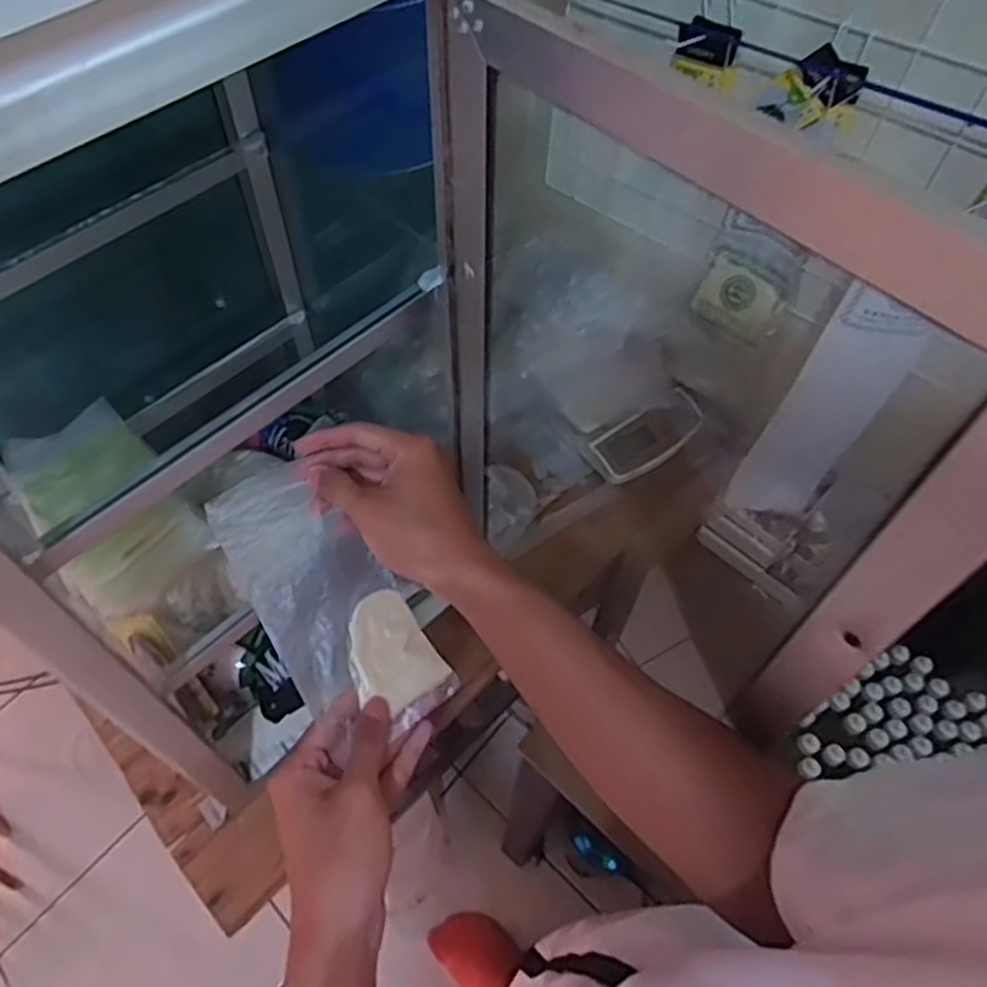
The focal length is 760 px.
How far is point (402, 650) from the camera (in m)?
0.512
